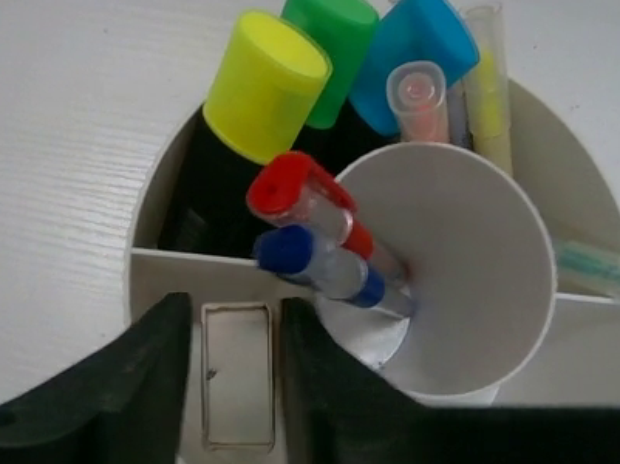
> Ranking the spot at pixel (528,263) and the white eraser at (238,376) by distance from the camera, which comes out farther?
the spot at pixel (528,263)
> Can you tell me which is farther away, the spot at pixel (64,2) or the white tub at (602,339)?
the spot at pixel (64,2)
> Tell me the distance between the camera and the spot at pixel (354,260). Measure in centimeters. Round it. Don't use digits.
thirteen centimetres
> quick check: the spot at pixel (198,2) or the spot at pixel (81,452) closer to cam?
the spot at pixel (81,452)
